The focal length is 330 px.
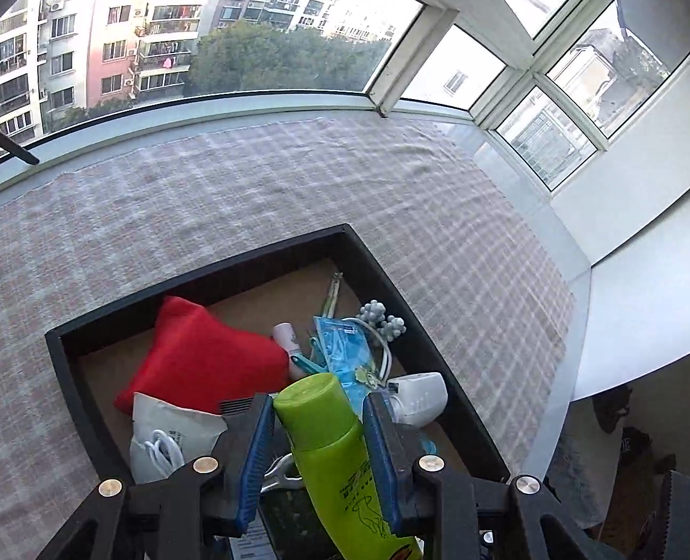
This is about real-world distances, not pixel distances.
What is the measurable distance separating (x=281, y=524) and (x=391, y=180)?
0.530 m

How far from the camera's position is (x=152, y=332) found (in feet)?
0.809

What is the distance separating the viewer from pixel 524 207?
2.902ft

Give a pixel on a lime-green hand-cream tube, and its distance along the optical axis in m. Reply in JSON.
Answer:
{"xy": [346, 482], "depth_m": 0.105}

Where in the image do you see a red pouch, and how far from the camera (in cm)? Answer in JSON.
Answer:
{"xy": [203, 360], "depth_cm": 21.6}

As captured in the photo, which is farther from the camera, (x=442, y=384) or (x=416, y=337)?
(x=416, y=337)

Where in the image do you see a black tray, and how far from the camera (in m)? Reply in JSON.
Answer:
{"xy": [197, 276], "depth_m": 0.249}

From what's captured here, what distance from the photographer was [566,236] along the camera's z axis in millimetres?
1012

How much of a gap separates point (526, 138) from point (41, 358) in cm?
152.7

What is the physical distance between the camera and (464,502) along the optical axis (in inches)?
2.26

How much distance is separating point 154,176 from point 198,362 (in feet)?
0.848

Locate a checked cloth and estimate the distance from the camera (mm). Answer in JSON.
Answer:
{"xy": [272, 185], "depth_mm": 412}

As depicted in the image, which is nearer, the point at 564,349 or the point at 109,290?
the point at 109,290

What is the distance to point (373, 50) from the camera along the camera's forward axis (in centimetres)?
57.3

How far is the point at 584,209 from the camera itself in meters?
1.018

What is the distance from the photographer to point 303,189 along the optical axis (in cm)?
43.6

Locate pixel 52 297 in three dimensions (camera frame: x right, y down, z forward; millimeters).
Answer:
(-270, 6, 213)

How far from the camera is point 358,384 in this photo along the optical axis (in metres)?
0.261

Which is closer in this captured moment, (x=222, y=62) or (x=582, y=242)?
(x=222, y=62)

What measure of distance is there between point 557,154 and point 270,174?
1.201 m

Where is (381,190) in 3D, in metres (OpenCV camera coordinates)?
(0.060, -0.147, 0.521)
